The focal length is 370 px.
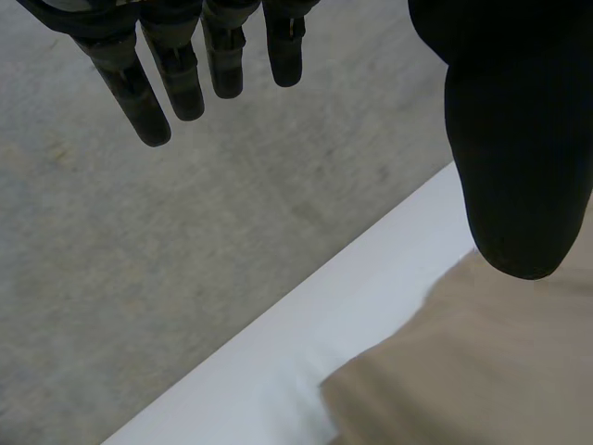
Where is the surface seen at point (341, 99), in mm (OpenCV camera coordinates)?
(85, -242, 699)

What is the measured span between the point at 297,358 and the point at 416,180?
0.474m

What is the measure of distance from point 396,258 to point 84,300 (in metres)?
0.485

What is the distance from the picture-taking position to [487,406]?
0.243 m

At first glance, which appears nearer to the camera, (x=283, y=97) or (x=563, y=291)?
(x=563, y=291)

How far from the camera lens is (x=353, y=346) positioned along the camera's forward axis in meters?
0.399

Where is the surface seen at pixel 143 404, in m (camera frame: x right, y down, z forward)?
(-0.257, 0.298, 0.601)

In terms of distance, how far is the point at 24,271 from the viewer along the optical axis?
54.2 cm

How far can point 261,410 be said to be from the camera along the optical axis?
1.295 ft

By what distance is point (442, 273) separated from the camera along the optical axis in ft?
1.378

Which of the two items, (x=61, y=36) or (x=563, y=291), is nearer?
(x=563, y=291)

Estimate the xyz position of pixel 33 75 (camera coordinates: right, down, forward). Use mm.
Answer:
(-393, -224, 538)

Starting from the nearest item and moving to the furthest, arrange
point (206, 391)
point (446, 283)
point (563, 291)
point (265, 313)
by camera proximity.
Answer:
point (563, 291) → point (446, 283) → point (206, 391) → point (265, 313)

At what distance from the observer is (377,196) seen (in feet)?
2.392

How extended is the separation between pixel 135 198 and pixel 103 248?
0.308 feet

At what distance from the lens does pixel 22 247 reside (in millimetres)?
540

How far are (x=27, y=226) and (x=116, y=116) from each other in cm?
21.4

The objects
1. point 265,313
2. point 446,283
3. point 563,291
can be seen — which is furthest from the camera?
point 265,313

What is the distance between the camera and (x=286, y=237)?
26.45 inches

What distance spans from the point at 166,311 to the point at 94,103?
35.3 centimetres

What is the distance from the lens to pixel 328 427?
313 mm

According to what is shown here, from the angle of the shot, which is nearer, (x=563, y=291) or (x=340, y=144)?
(x=563, y=291)

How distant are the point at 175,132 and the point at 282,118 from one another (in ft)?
0.619
